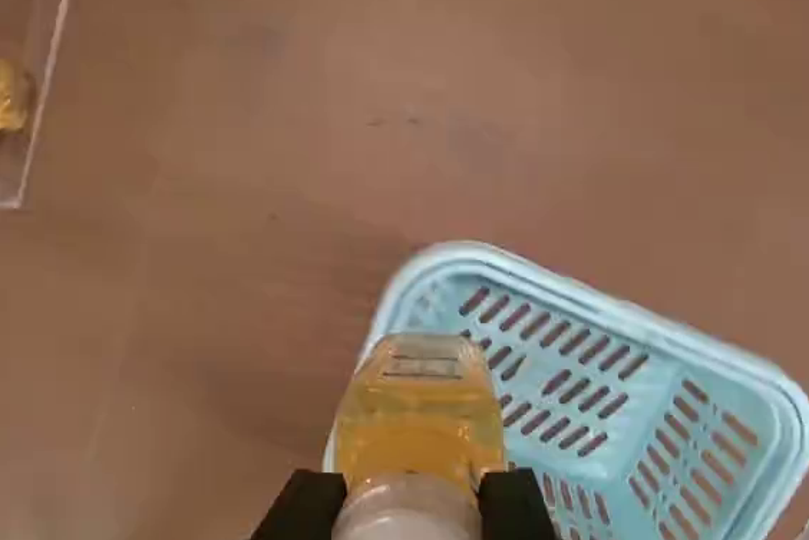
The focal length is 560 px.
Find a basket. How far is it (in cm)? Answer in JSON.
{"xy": [676, 427], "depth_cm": 53.0}
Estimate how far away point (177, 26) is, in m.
0.50
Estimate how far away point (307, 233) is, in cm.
54.2
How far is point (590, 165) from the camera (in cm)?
52.2
